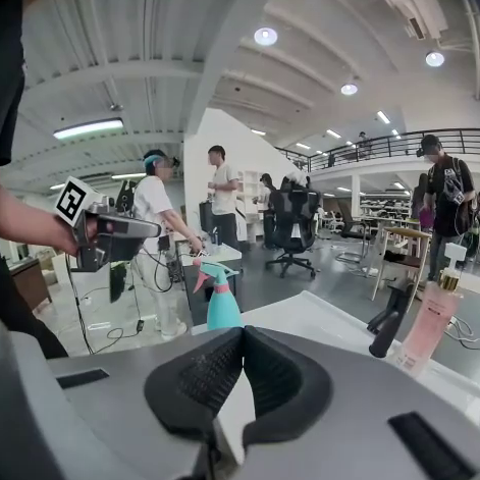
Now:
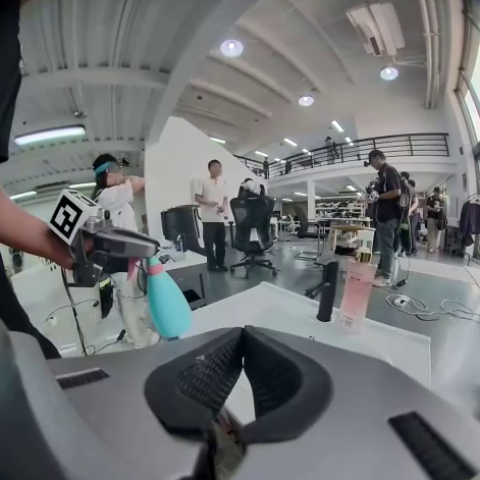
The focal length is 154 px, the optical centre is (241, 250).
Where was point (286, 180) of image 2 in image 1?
[330, 174]
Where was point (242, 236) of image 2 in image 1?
[282, 232]
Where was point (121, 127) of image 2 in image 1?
[159, 120]
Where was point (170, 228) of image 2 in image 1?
[207, 220]
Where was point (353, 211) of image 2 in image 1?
[400, 211]
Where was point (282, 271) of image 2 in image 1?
[321, 272]
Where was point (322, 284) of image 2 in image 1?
[390, 313]
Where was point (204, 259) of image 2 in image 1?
[239, 254]
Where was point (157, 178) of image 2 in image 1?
[196, 170]
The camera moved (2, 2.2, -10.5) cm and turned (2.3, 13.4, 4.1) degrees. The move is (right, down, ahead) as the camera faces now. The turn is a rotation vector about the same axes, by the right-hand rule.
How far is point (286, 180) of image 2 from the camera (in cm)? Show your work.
Match in image 1: (330, 174)
Lens distortion: too large to triangulate
Depth by eye ≈ 685.3 cm
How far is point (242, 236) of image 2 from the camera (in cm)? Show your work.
Match in image 1: (282, 232)
Lens distortion: small
With the camera's turn undone = (282, 232) rotated by (-2.3, -13.4, -4.1) degrees = (244, 237)
Disparity in x = 244 − 242 = 2 px, too small to triangulate
Depth by eye ≈ 193.5 cm
